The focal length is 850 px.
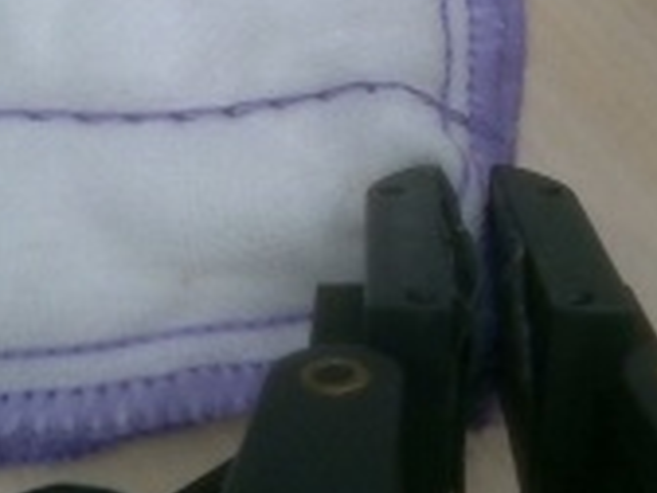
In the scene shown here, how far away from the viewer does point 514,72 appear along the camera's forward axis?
0.123 meters

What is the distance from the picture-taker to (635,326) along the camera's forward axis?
73 mm

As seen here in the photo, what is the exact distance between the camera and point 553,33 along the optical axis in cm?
12.7

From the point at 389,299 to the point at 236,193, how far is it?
0.037 m

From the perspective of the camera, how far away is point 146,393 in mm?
100

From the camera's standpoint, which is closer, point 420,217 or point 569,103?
point 420,217

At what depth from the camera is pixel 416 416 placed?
0.247ft

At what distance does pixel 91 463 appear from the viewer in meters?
0.099

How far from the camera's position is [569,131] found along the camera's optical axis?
0.123m

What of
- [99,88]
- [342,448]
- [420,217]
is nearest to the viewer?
[342,448]

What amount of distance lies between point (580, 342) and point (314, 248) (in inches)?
1.57

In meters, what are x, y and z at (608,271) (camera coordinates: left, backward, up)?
(-0.026, -0.078, -0.002)

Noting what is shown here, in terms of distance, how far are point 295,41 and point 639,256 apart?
5.7cm

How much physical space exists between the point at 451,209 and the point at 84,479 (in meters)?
0.051

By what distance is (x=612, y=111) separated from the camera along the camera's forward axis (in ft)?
0.404

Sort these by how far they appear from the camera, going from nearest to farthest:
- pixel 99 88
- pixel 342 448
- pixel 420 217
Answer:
pixel 342 448, pixel 420 217, pixel 99 88

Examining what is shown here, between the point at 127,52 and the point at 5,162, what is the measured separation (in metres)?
0.022

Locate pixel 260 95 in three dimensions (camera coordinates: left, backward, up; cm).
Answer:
(0.9, -11.3, 2.0)

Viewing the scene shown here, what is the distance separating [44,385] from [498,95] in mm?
68

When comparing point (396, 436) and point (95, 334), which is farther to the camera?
point (95, 334)

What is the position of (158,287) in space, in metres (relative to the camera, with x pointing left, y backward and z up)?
(0.020, -0.105, -0.005)

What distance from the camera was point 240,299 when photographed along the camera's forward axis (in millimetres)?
104

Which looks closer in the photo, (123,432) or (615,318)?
(615,318)
